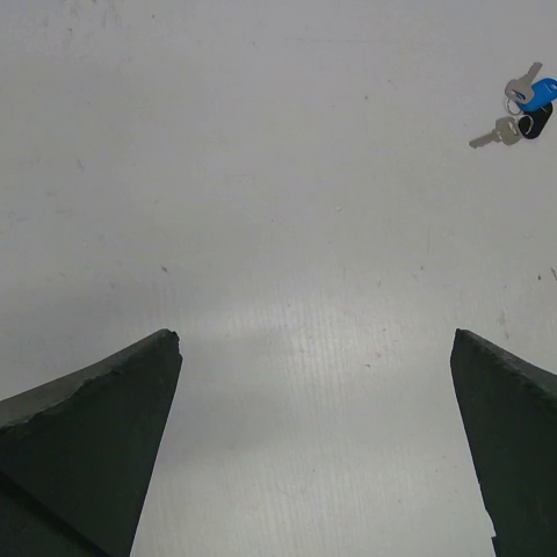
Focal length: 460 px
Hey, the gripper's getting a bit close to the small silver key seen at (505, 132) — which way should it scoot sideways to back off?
Left.
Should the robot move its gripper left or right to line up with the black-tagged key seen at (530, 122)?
Right.
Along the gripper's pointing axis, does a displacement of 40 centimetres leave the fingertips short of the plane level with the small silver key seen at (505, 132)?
No.
